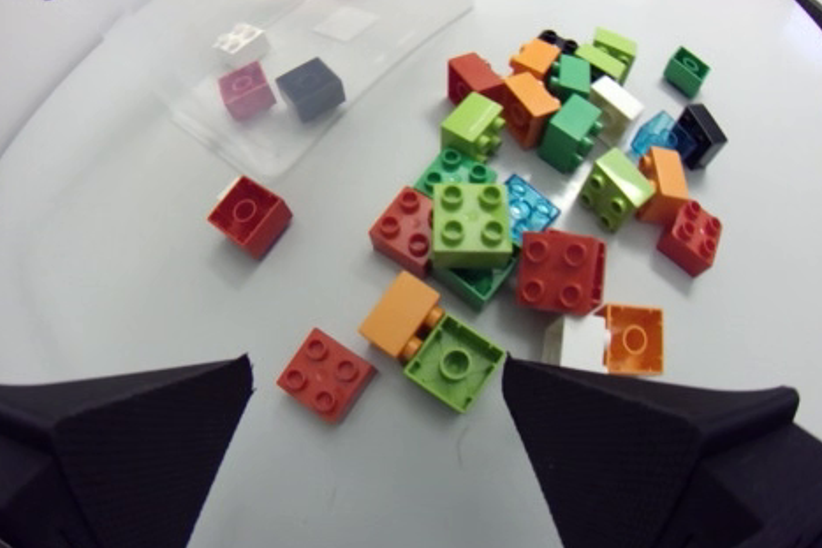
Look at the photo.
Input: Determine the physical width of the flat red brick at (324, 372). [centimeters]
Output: I'd estimate 3.3 cm.
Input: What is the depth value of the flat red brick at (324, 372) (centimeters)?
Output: Maybe 16.6 cm.
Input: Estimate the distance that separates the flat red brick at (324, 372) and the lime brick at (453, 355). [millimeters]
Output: 55 mm or so.
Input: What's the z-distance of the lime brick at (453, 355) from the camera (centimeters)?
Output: Roughly 16.3 cm from the viewpoint.
